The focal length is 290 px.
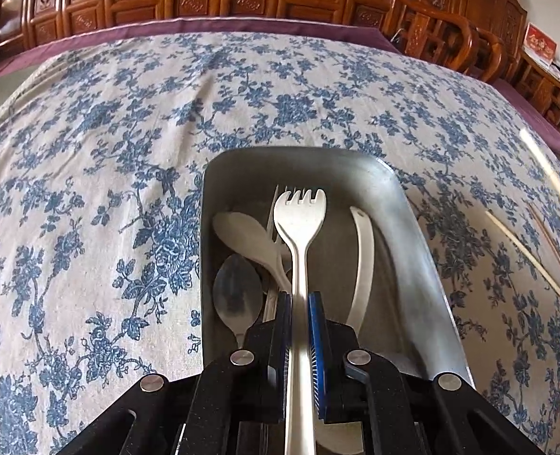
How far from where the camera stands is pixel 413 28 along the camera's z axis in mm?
765

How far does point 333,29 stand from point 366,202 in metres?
0.957

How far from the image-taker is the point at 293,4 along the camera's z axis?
0.889 metres

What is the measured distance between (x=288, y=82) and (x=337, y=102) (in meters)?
0.070

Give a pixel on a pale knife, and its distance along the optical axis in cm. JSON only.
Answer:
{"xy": [362, 266], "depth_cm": 17.2}

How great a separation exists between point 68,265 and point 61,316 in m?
0.040

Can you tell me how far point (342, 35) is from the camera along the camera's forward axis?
838 millimetres

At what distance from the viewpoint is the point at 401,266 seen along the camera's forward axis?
17.6cm

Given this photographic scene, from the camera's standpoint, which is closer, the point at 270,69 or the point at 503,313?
the point at 503,313

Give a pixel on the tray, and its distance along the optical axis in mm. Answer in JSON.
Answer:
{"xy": [405, 241], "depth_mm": 170}

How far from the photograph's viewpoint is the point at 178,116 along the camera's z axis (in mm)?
277

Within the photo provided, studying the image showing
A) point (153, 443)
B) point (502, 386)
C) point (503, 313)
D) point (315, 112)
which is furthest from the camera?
point (315, 112)

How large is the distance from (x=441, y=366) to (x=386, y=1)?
1.292 meters

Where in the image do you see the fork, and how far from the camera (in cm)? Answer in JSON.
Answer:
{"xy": [300, 266], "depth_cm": 13.6}

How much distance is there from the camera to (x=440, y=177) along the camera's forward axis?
0.273m

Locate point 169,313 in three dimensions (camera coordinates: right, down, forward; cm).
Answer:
(-6.9, 5.2, 16.6)

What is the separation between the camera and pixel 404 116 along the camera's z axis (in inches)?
13.27

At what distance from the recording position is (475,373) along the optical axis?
15.7 cm

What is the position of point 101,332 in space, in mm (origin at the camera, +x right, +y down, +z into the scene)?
(-113, 65, 151)

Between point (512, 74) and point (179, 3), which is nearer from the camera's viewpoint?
point (179, 3)
